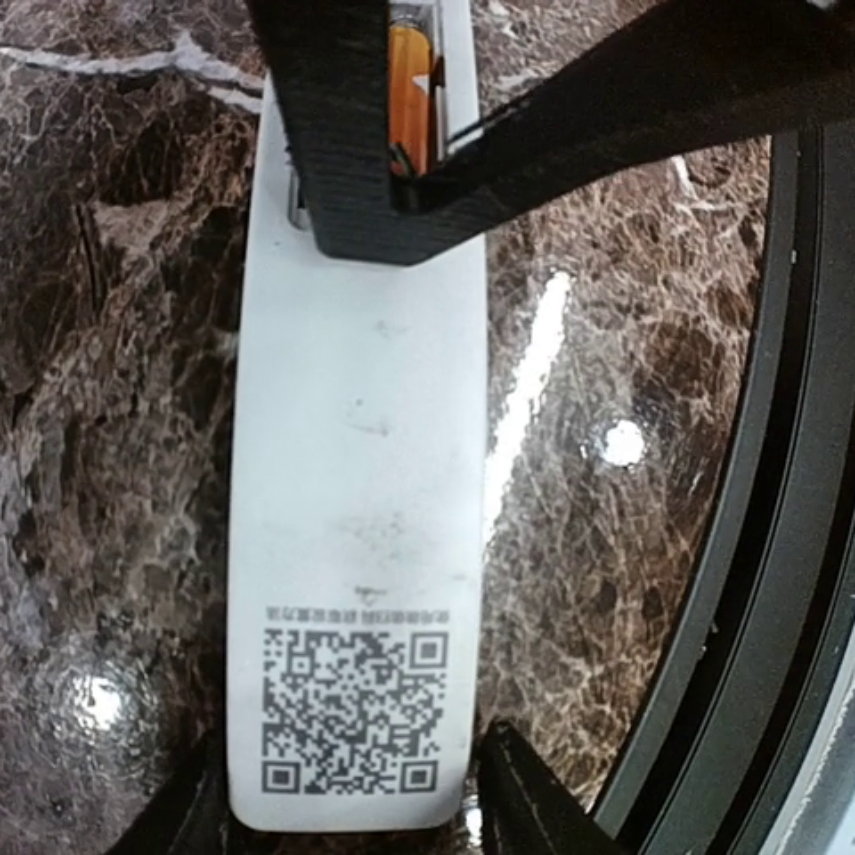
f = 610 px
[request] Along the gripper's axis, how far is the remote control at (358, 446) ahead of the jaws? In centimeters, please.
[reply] 1.0
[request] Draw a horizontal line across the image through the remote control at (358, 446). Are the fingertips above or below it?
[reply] below
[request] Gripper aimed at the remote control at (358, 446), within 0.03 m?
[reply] no
